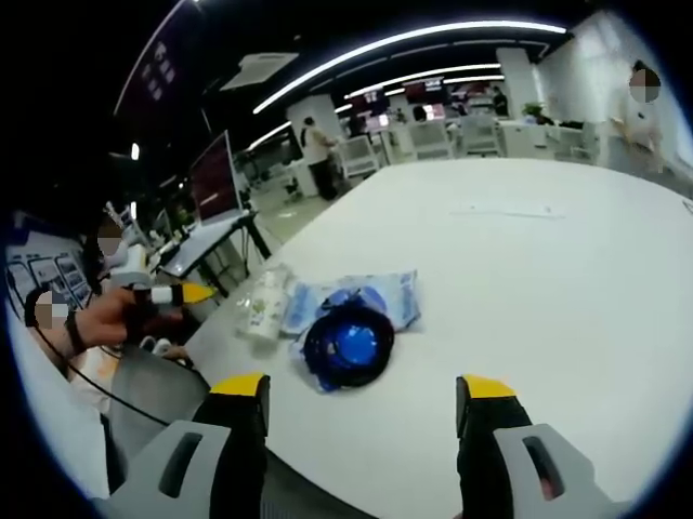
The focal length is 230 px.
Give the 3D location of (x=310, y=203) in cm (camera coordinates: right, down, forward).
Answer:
(-76.6, -109.6, 360.3)

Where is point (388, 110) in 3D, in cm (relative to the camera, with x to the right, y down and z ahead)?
(49.1, -252.4, 296.5)

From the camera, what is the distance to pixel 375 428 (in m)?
0.198

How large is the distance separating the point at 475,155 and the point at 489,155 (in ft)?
0.652

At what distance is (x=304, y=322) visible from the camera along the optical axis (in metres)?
0.352

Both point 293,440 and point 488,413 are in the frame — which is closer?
point 488,413

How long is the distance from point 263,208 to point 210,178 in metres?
3.815

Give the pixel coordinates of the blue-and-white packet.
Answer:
[379,295]

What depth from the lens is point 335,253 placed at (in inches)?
20.59

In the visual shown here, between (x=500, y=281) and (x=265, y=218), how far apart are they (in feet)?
13.099

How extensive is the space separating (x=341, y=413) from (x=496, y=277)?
0.290 m

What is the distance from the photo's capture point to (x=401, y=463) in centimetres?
15.8

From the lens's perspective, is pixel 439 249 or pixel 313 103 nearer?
pixel 439 249

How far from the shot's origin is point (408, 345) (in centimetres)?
27.3

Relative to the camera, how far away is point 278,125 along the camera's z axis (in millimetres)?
3903

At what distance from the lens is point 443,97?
2.429 meters

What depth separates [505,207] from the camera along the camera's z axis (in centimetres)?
46.5

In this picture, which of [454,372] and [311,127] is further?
[311,127]
